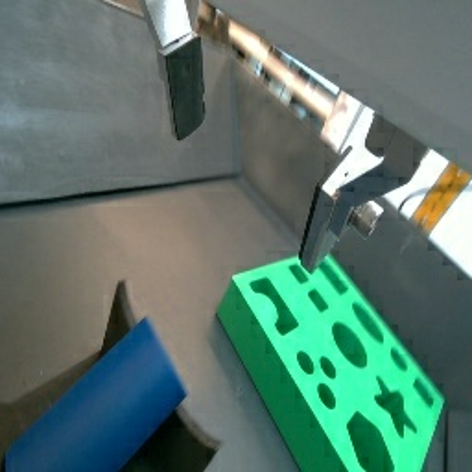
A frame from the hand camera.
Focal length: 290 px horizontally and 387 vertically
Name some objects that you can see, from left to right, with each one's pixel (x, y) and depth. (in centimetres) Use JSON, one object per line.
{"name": "blue cylinder", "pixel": [118, 404], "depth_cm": 17.5}
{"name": "black curved holder", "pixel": [179, 445], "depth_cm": 20.8}
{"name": "green shape sorting block", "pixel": [340, 388], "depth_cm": 31.0}

